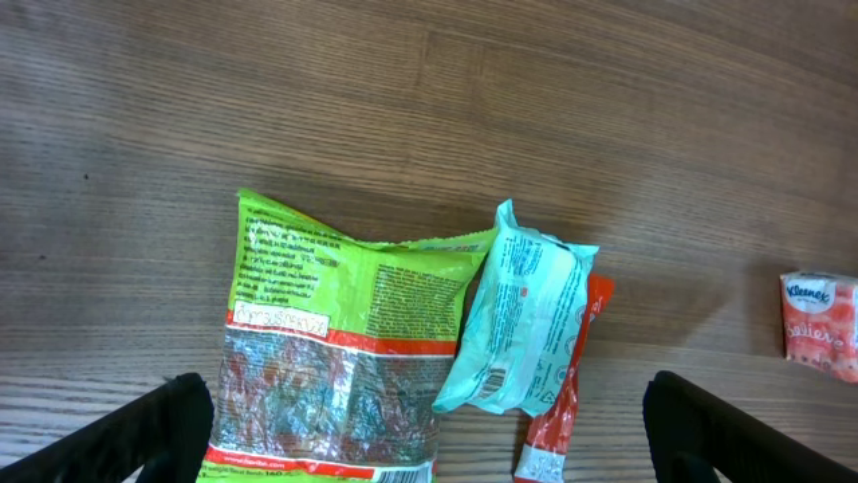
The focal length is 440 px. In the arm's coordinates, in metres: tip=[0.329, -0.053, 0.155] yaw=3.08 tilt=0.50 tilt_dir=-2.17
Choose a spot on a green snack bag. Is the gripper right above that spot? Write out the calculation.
Green snack bag: pixel (343, 314)
Where the gripper would land: (358, 297)
Offset right in the image ≈ -0.007 m
Offset up in the image ≈ -0.009 m
Image right, in the arm's axes = (cos(yaw), sin(yaw)) = (cos(3.08), sin(3.08)) = (-0.998, 0.062)
Image up, in the arm's axes = (-sin(yaw), cos(yaw)) = (-0.062, -0.998)
Move = offset right × image right + offset up × image up = -0.007 × (-0.998, 0.062) + (-0.009) × (-0.062, -0.998) = (0.008, 0.009) m
Goal = tip + move = (0.329, -0.053) + (0.008, 0.009) = (0.337, -0.044) m
Distance to move = √(0.008² + 0.009²) = 0.012 m
Lined up (within 0.02 m)? 0.012 < 0.02, so yes
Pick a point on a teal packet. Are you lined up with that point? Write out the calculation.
Teal packet: pixel (507, 374)
Where the gripper would land: (358, 297)
Offset right in the image ≈ 0.083 m
Offset up in the image ≈ -0.047 m
Image right, in the arm's axes = (cos(yaw), sin(yaw)) = (cos(3.08), sin(3.08)) = (-0.998, 0.062)
Image up, in the arm's axes = (-sin(yaw), cos(yaw)) = (-0.062, -0.998)
Move = offset right × image right + offset up × image up = 0.083 × (-0.998, 0.062) + (-0.047) × (-0.062, -0.998) = (-0.080, 0.052) m
Goal = tip + move = (0.329, -0.053) + (-0.080, 0.052) = (0.249, -0.001) m
Distance to move = √((-0.080)² + 0.052²) = 0.095 m
Lined up (within 0.02 m)? 0.095 ≥ 0.02, so no
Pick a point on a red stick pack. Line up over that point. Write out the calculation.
Red stick pack: pixel (550, 435)
Where the gripper would land: (358, 297)
Offset right in the image ≈ 0.125 m
Offset up in the image ≈ -0.097 m
Image right, in the arm's axes = (cos(yaw), sin(yaw)) = (cos(3.08), sin(3.08)) = (-0.998, 0.062)
Image up, in the arm's axes = (-sin(yaw), cos(yaw)) = (-0.062, -0.998)
Move = offset right × image right + offset up × image up = 0.125 × (-0.998, 0.062) + (-0.097) × (-0.062, -0.998) = (-0.119, 0.105) m
Goal = tip + move = (0.329, -0.053) + (-0.119, 0.105) = (0.210, 0.052) m
Distance to move = √((-0.119)² + 0.105²) = 0.159 m
Already lined up (within 0.02 m)? 0.159 ≥ 0.02, so no
